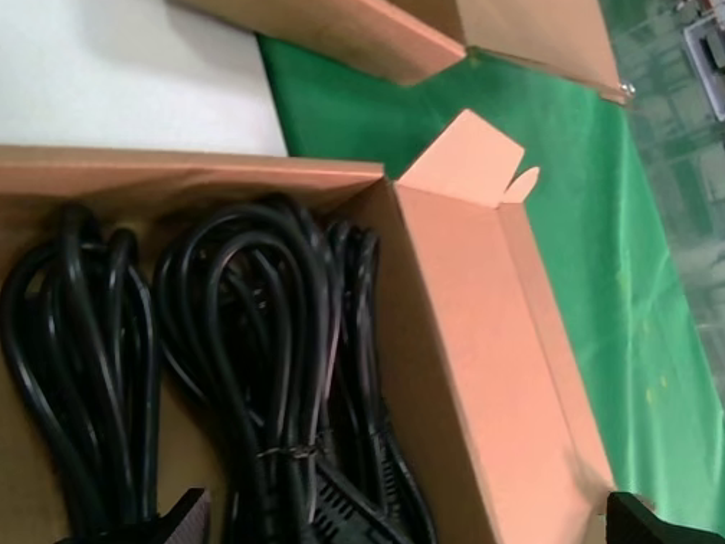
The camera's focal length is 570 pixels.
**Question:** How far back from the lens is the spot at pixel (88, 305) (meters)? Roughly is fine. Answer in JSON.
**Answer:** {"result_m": 0.17}

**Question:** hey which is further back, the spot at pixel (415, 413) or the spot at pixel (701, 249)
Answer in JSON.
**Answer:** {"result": "spot at pixel (701, 249)"}

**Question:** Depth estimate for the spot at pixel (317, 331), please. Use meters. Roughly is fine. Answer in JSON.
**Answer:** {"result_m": 0.21}

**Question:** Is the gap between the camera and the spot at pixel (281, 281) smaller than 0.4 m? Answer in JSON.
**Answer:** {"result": true}

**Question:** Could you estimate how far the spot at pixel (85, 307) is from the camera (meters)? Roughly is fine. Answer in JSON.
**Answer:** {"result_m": 0.17}

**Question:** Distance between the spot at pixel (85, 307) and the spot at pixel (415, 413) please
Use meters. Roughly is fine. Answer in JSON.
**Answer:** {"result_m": 0.15}

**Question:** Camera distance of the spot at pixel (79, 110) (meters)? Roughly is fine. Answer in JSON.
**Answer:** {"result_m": 0.23}

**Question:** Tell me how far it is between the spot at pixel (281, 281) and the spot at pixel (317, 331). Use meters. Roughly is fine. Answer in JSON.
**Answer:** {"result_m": 0.02}

